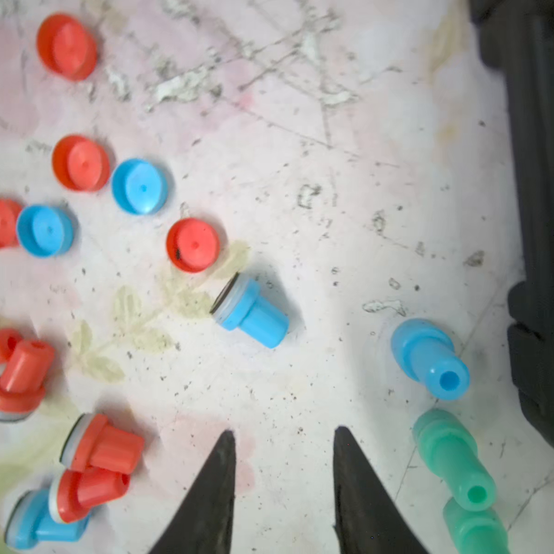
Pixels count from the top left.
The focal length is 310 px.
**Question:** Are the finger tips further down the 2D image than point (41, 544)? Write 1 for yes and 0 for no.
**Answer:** 0.

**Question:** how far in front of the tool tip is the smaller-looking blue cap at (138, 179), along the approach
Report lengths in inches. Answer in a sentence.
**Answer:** The axial distance from the jaws to the smaller-looking blue cap at (138, 179) is 3.9in.

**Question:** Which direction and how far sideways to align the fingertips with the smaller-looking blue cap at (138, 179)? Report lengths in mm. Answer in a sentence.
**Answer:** Compared with the fingertips, the smaller-looking blue cap at (138, 179) sits off to the side by 75mm left.

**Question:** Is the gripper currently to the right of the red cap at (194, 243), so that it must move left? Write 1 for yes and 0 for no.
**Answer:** 1

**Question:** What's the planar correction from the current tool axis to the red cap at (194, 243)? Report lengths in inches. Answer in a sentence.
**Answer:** The alignment correction needed for the red cap at (194, 243) in the gripper's own frame is 1.8in left and 1.1in up.

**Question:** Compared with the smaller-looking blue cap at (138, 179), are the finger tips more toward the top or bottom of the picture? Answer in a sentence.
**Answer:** The finger tips are closer to the bottom edge than the smaller-looking blue cap at (138, 179).

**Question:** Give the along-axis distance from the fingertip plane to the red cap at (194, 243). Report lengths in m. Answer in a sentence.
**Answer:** The remaining forward travel before the fingers are even with the red cap at (194, 243) is 0.088m.

